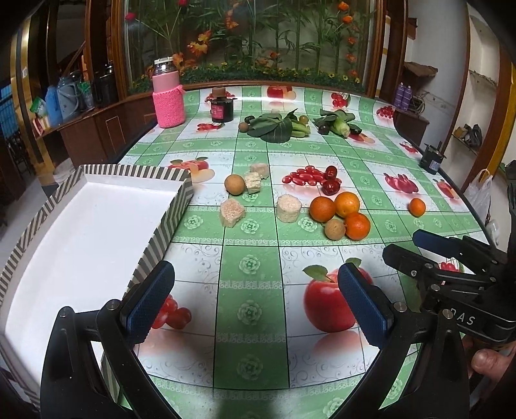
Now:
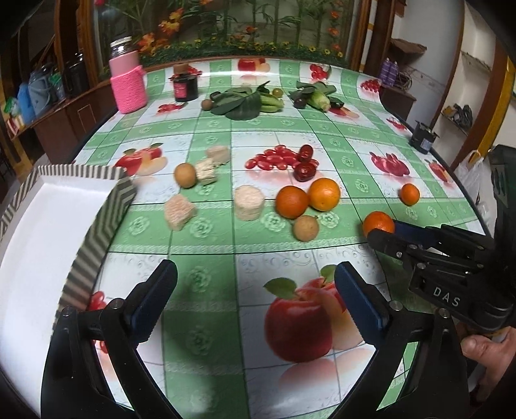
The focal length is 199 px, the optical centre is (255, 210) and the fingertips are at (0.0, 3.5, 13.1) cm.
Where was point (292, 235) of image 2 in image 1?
[322, 234]
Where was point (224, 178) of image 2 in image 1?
[266, 189]
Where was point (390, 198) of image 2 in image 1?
[400, 210]
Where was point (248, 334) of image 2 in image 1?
[291, 307]
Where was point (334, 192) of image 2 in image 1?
[354, 203]
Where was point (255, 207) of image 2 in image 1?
[294, 211]
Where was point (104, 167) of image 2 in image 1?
[167, 168]
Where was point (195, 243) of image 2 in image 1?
[246, 238]
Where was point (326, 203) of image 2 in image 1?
[348, 211]
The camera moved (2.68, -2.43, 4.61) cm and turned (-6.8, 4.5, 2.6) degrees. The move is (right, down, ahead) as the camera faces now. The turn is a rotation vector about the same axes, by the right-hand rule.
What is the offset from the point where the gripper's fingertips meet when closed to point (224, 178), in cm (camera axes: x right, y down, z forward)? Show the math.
Match in image 1: (266, 189)
Lens distortion: small
Corrected for the turn = (266, 189) rotated by (6.8, -4.5, -2.6) degrees = (249, 165)
Shift in x = 249 − 224 = 25 px
Pixels from centre = 249 − 255 = -6 px
Depth = (focal length × move right − pixels from centre × move ahead) / shift = (199 × 2.68 − (-6) × 4.61) / 25 = (533.32 − (-27.66)) / 25 = 560.98 / 25 = 22.4 cm
Right of the camera = (x − centre x) × depth / focal length = (224 − 255) × 22.4 / 199 = -3.5 cm
Down from the camera = (y − centre y) × depth / focal length = (178 − 210) × 22.4 / 199 = -3.6 cm
Offset = (right, down, depth) − fingertips = (-3.5, -3.6, 22.4) − (0.0, 3.5, 13.1) = (-3.5, -7.1, 9.3) cm
If I closed now, would that point be between the fingertips? no
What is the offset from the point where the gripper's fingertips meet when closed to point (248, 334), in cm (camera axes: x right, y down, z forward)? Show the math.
Match in image 1: (291, 307)
Lens distortion: too large to triangulate
Depth by eye ≈ 12.2 cm
Right of the camera ≈ -0.5 cm
Down from the camera ≈ 8.8 cm
Offset = (right, down, depth) − fingertips = (-0.5, 8.8, 12.2) − (0.0, 3.5, 13.1) = (-0.5, 5.3, -0.9) cm
If I closed now, would that point be between the fingertips? no
